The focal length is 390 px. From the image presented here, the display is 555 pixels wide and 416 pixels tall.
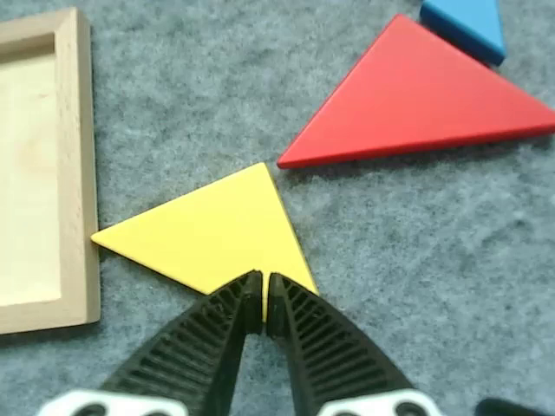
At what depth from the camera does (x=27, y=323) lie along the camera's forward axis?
13.5 centimetres

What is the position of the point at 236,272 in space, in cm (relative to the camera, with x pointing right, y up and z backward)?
(-1.7, -2.1, -12.9)

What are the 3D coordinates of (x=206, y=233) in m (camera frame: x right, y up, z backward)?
(-0.028, -0.009, -0.132)

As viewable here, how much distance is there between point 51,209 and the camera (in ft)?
0.484

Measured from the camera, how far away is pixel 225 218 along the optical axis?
0.132 metres

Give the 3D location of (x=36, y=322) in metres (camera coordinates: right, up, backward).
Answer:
(-0.086, -0.039, -0.134)

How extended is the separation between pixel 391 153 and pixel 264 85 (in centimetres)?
5.4

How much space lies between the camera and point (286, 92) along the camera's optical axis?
0.145 m

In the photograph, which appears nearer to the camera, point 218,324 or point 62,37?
point 218,324

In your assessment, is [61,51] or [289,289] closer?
[289,289]

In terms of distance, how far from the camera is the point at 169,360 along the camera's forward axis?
0.088 m

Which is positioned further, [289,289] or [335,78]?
[335,78]

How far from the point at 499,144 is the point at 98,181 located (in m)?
0.144

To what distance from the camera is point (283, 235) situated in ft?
0.426

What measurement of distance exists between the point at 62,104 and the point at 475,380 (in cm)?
17.1

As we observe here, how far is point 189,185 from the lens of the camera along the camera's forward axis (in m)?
0.144

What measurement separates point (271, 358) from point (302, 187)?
5.9cm

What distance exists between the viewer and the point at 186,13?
15.6 cm

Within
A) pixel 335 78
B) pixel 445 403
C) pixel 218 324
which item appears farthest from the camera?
pixel 335 78

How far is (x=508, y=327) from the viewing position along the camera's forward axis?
12.3cm

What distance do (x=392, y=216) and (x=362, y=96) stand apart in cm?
4.2

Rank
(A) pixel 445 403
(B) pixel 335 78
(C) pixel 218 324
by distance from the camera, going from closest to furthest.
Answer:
(C) pixel 218 324, (A) pixel 445 403, (B) pixel 335 78

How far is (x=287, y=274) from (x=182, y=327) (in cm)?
4.1
